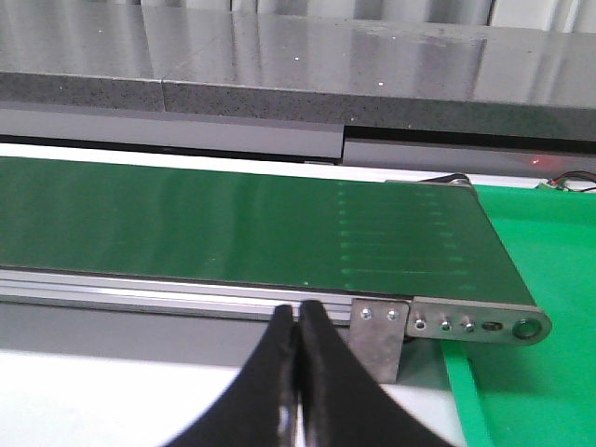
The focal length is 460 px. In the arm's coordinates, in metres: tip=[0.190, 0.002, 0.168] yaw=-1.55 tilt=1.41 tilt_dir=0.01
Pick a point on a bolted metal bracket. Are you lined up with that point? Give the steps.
Bolted metal bracket: at (377, 321)
Spot straight below the gripper: below the image
Gap right in the image ≈ 0.047 m
Gap up in the image ≈ 0.122 m
Image right, in the arm's axes = (cos(yaw), sin(yaw)) = (cos(-1.55), sin(-1.55)) = (0.021, -1.000)
Image up, in the arm's axes = (-sin(yaw), cos(yaw)) = (1.000, 0.021)
Move = gap right × image right + gap up × image up = 0.047 × (0.021, -1.000) + 0.122 × (1.000, 0.021) = (0.123, -0.044) m
New position = tip + move = (0.190, 0.002) + (0.123, -0.044) = (0.313, -0.042) m
Length of the move = √(0.123² + (-0.044)²) = 0.131 m
Lined up (within 0.02 m)? 0.131 ≥ 0.02, so no
